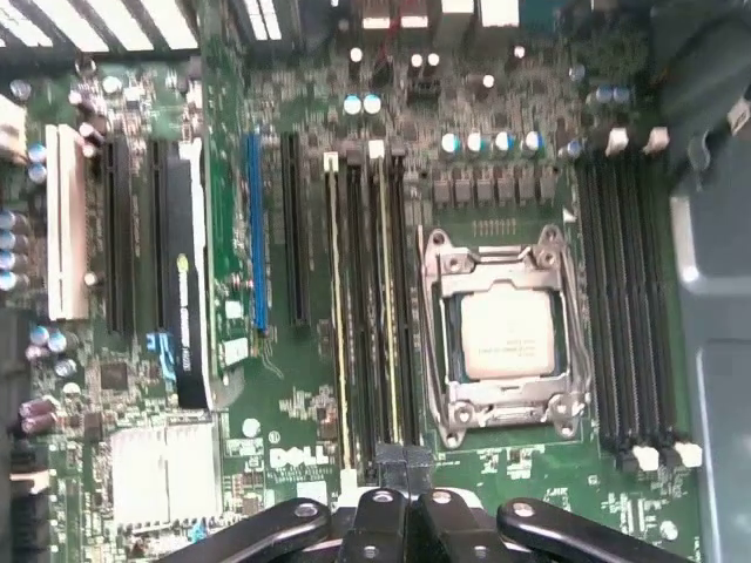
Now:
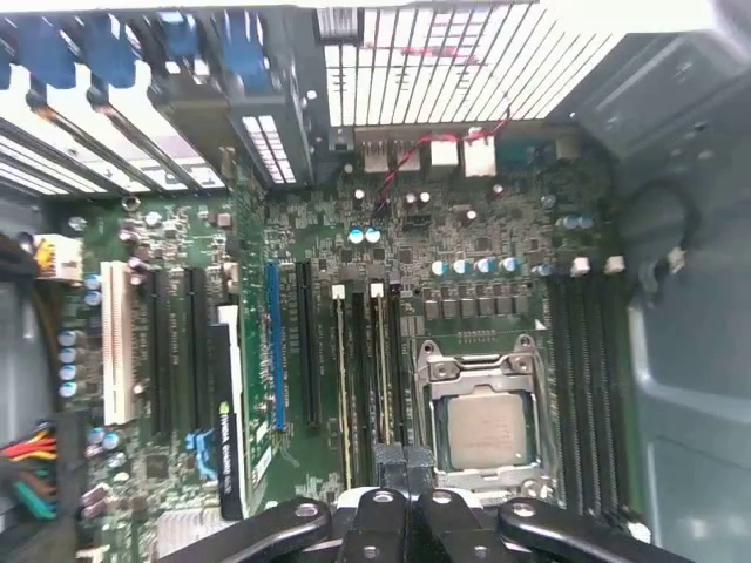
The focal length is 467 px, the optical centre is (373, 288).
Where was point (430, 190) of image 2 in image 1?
[439, 54]
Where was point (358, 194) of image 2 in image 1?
[355, 54]
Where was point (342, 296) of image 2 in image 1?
[335, 168]
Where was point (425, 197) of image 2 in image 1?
[433, 60]
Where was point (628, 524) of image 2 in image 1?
[676, 445]
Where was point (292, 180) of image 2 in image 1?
[277, 35]
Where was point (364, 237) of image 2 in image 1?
[362, 106]
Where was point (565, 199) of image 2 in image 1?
[596, 73]
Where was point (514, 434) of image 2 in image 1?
[540, 339]
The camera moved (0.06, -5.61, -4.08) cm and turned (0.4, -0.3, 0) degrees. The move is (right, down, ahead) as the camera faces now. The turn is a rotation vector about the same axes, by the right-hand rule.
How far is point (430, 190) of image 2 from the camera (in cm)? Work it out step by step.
In image 1: (439, 54)
Lens distortion: small
With the camera's turn undone = (439, 54) rotated by (-0.4, 0.3, 0) degrees = (441, 58)
Disparity in y = 58 - 190 = -132 px
Pixels from centre = 58 - 288 = -230 px
Depth = (focal length * move down - pixels from centre * move ahead) / disparity = (467 * (-5.61) - (-230) * (-4.08)) / (-132) = (-2619.87 - 938.4) / (-132) = -3558.27 / (-132) = 27.0 cm
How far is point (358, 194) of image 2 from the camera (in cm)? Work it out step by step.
In image 1: (355, 54)
Lens distortion: small
With the camera's turn undone = (355, 54) rotated by (-0.4, 0.3, 0) degrees = (358, 58)
Disparity in y = 58 - 194 = -136 px
Pixels from centre = 58 - 288 = -230 px
Depth = (focal length * move down - pixels from centre * move ahead) / disparity = (467 * (-5.61) - (-230) * (-4.08)) / (-136) = (-2619.87 - 938.4) / (-136) = -3558.27 / (-136) = 26.2 cm
